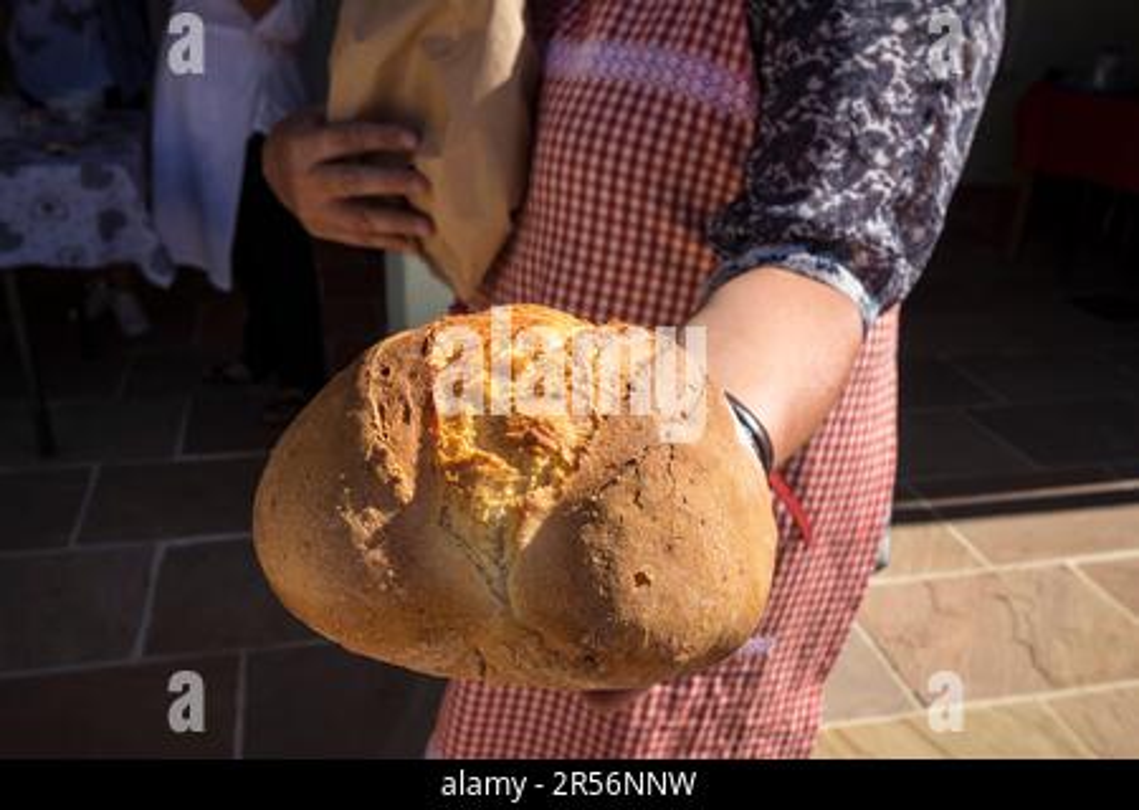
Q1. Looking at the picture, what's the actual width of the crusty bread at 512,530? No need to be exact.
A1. Looks like 28 cm.

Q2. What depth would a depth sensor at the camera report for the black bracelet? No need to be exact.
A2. Roughly 92 cm from the viewpoint.

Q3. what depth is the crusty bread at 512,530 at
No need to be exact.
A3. Its depth is about 84 cm.

